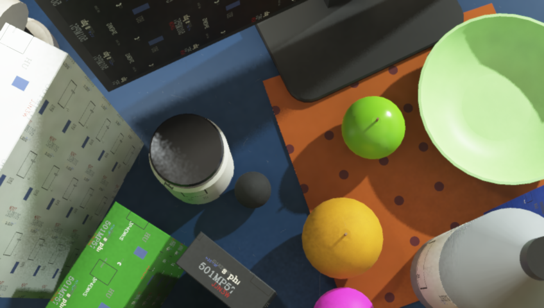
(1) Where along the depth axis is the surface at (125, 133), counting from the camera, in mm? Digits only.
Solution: 785
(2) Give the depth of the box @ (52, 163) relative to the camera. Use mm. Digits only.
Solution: 634
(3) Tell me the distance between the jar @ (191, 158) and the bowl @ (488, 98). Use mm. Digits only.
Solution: 347
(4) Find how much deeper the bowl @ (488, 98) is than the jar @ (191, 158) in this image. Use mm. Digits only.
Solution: 117
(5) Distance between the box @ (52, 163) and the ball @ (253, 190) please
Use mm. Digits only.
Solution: 246
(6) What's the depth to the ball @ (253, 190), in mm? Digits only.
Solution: 820
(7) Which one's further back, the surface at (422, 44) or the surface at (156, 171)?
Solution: surface at (422, 44)
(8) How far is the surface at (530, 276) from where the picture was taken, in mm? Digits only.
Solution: 544
